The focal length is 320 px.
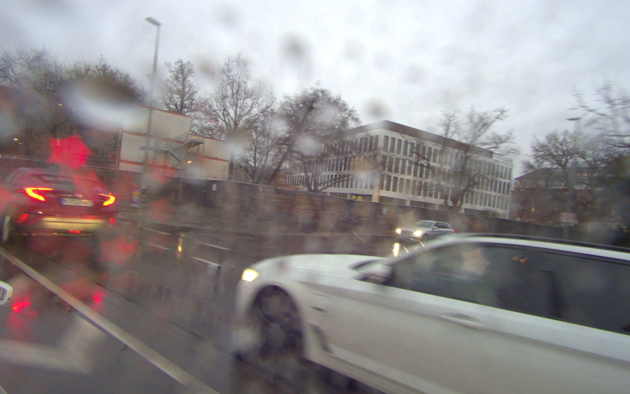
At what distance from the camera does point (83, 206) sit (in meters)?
6.44

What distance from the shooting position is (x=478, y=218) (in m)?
32.9

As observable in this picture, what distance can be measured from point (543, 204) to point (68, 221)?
52111 millimetres

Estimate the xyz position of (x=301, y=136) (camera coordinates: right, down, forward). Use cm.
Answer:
(-111, -493, 2384)

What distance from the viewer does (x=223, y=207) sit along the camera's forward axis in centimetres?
2217

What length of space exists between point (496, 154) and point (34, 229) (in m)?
33.3

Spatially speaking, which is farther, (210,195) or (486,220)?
(486,220)

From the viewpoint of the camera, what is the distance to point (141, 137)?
32.5m

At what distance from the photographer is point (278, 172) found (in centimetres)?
2160

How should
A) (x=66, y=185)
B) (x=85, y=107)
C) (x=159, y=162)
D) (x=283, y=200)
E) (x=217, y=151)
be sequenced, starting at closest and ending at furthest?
1. (x=66, y=185)
2. (x=283, y=200)
3. (x=159, y=162)
4. (x=85, y=107)
5. (x=217, y=151)

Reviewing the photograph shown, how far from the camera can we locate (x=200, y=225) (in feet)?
48.2

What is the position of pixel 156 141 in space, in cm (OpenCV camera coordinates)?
(-1639, -634, 3322)

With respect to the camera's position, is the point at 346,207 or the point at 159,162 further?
the point at 159,162

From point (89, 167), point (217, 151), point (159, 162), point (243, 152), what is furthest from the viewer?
point (243, 152)

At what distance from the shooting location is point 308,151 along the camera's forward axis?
21875 mm

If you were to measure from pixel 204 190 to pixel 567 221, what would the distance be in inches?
950

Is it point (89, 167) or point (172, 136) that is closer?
point (89, 167)

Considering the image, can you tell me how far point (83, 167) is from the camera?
24526mm

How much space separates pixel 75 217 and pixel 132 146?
2976 cm

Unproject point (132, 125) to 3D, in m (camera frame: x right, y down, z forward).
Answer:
(-18.22, -7.59, 32.02)

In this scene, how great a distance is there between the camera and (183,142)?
34676mm

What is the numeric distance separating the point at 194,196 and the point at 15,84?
28.1 m

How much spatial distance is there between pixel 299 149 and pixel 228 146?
29947 millimetres
